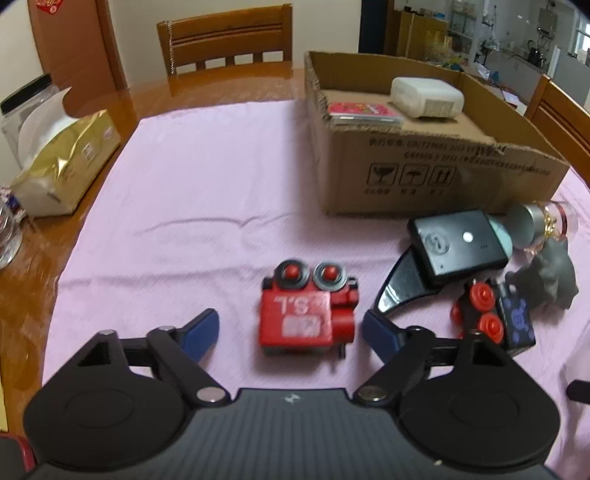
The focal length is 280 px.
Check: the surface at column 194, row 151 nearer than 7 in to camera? No.
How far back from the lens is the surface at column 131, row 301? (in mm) 164 mm.
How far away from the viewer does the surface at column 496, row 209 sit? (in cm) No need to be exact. 20 cm.
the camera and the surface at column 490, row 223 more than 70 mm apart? Yes.
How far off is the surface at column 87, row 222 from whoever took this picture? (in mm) 212 mm.
